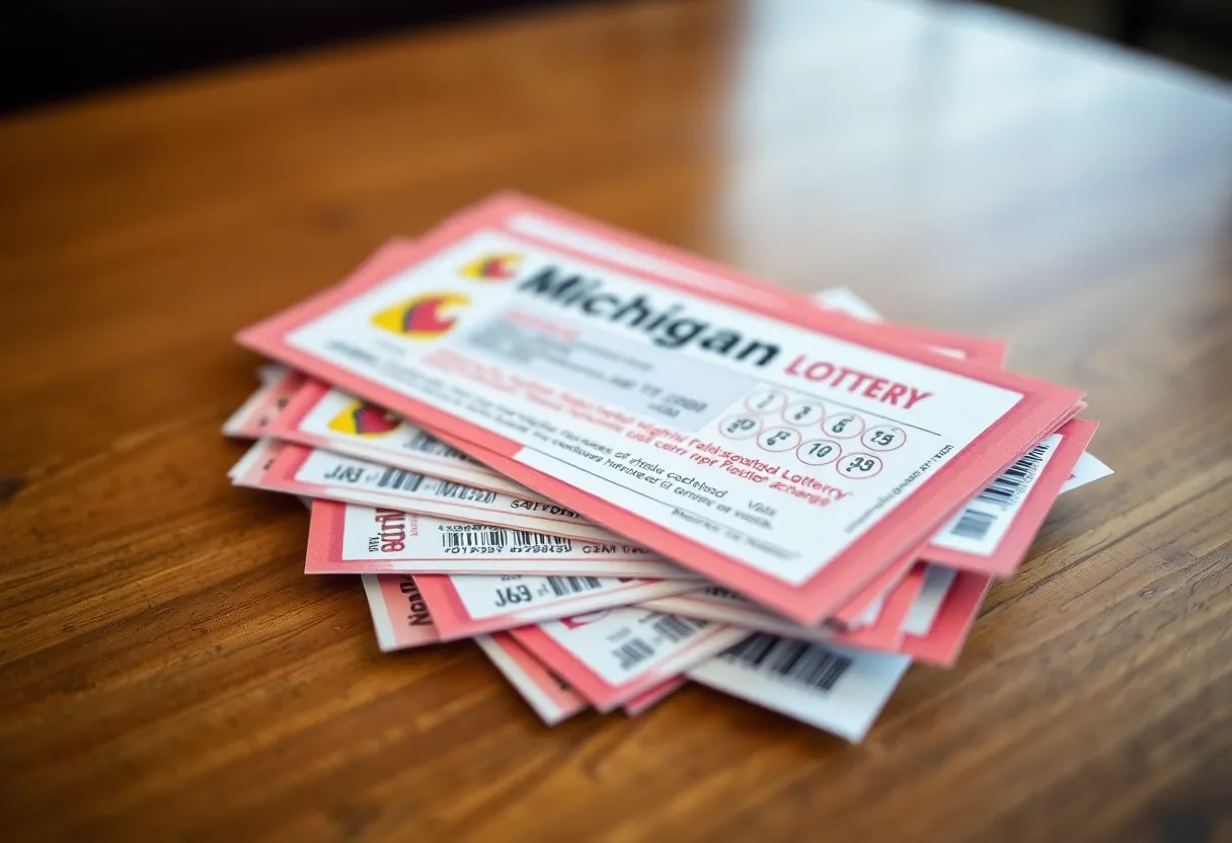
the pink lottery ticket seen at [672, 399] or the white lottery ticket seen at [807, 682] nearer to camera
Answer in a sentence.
When the pink lottery ticket seen at [672, 399] and the white lottery ticket seen at [807, 682] are compared by distance to the camera, the closer is the white lottery ticket.
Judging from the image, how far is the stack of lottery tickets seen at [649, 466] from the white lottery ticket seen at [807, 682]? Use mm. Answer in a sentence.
The straight-line distance between the stack of lottery tickets seen at [649, 466] and the white lottery ticket seen at [807, 682] is 52 millimeters.
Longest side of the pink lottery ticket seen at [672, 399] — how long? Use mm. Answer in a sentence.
The longest measurement of the pink lottery ticket seen at [672, 399] is around 150 millimeters.
